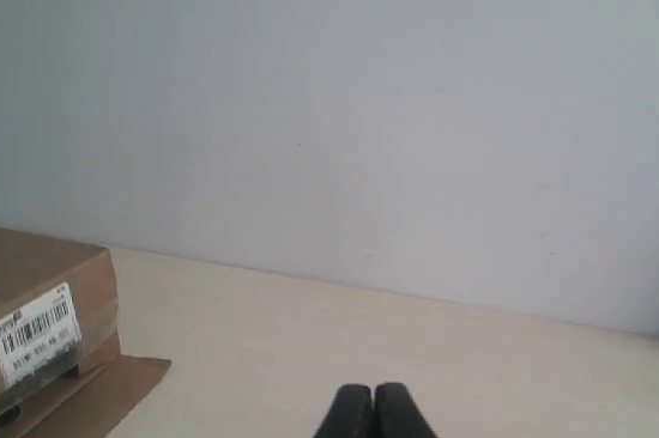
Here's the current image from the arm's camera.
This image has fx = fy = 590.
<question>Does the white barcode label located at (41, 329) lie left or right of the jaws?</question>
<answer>Left</answer>
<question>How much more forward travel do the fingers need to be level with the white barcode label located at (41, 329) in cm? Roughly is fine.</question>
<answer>28 cm</answer>
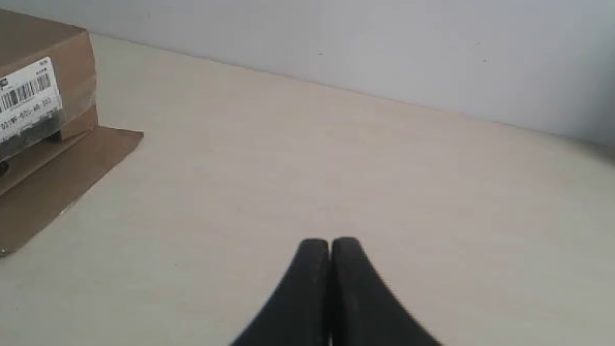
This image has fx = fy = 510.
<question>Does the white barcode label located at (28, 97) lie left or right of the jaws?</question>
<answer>Left</answer>
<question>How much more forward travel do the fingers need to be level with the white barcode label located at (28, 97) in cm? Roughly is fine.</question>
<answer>30 cm</answer>
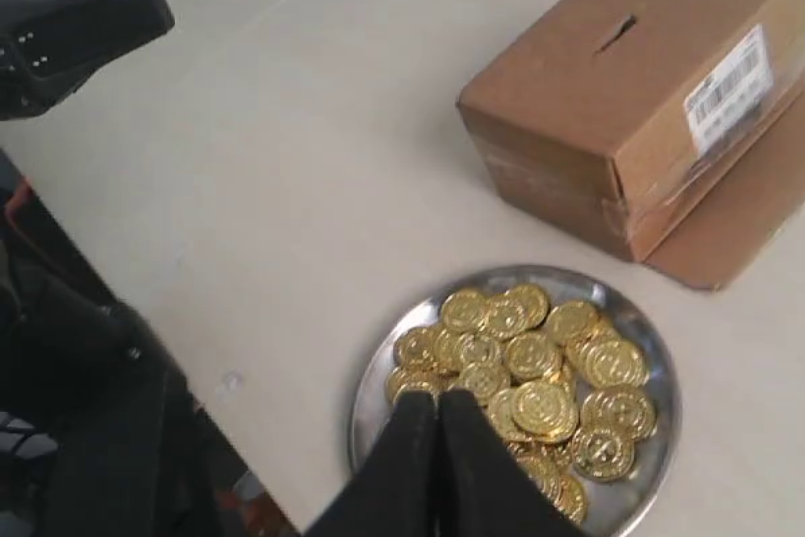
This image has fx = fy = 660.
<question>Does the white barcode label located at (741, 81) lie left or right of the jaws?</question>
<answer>Right</answer>
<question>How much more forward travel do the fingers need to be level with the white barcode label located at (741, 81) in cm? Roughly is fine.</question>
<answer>32 cm</answer>
